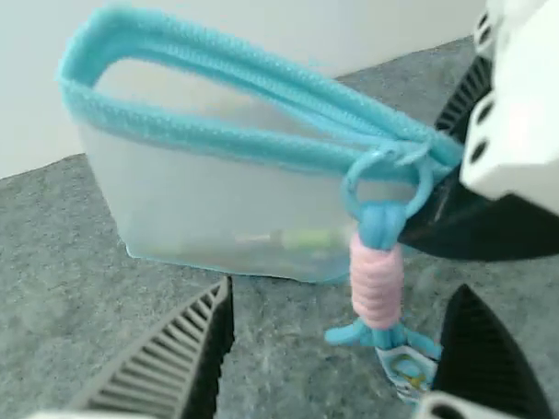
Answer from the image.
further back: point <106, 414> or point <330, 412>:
point <330, 412>
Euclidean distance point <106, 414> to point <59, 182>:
16.3 inches
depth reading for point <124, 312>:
11.6 inches
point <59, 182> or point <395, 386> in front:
point <395, 386>
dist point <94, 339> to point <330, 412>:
6.5 inches
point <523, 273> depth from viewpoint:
10.7 inches
